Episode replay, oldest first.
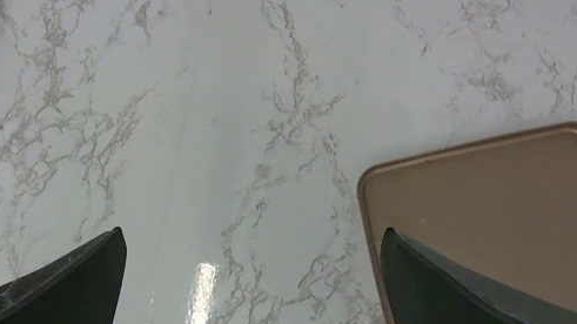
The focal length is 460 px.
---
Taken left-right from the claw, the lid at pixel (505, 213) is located 19cm to the right.
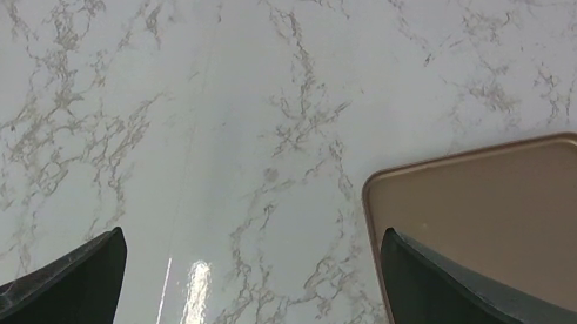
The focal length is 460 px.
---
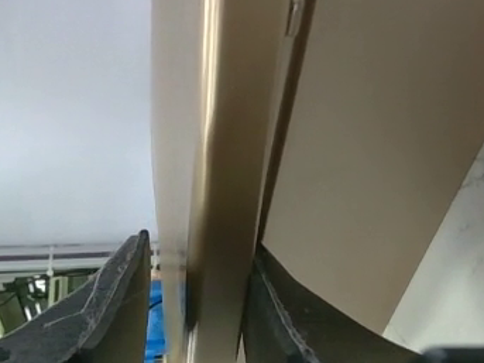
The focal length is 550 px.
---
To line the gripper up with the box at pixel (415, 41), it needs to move 5cm to the right.
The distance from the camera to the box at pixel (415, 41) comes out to 12cm.
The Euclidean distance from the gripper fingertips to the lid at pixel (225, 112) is 6cm.
